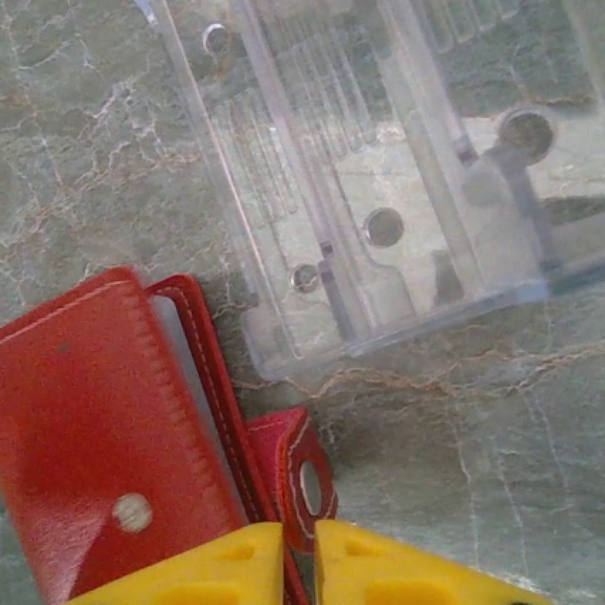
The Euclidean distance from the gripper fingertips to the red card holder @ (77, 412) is sixty-two millimetres.
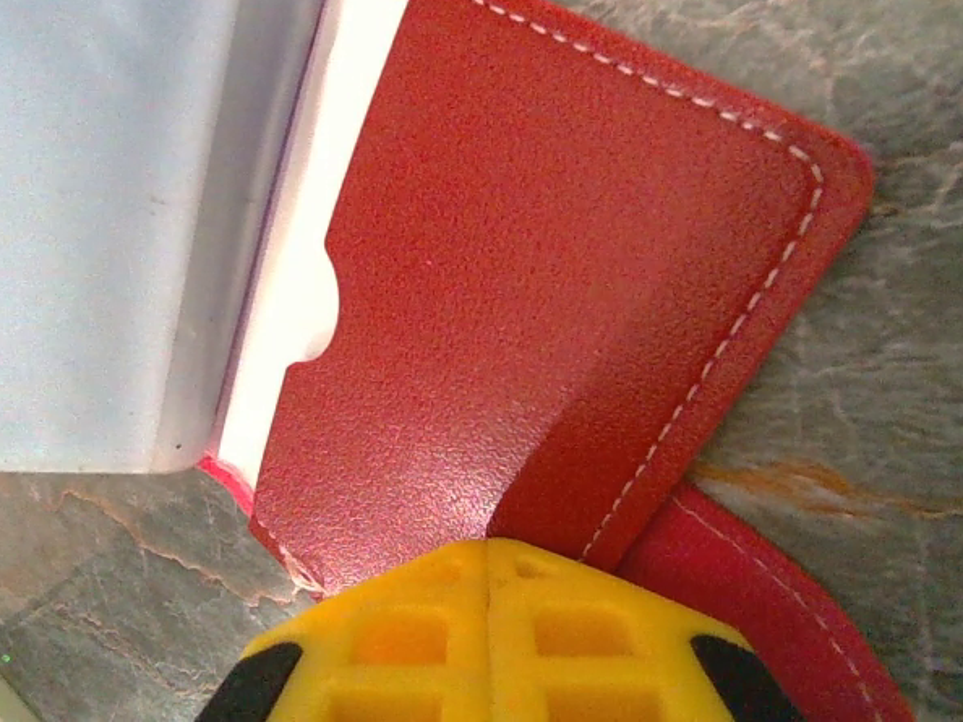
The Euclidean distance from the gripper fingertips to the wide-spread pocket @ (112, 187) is seventy-nine millimetres.
